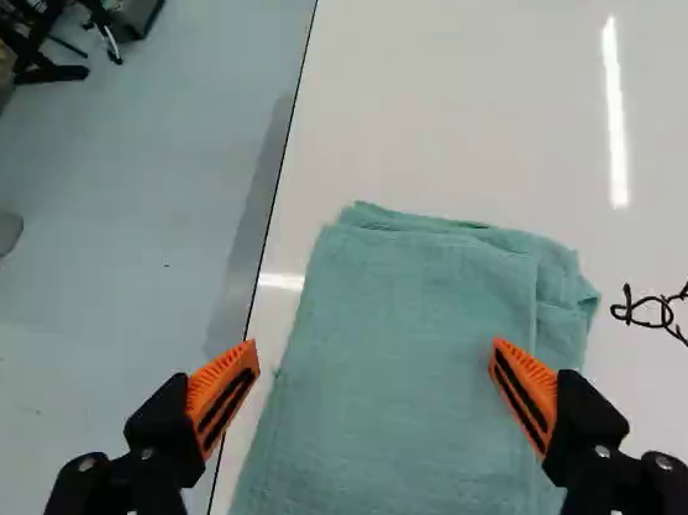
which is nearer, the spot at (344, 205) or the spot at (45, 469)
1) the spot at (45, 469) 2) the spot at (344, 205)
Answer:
2)
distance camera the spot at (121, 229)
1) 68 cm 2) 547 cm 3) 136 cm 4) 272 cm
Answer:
3)
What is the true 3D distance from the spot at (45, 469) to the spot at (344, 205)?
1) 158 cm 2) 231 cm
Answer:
1)
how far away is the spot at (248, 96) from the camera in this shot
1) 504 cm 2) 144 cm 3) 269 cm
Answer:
2)
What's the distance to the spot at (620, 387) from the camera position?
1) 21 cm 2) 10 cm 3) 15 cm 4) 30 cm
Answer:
3)
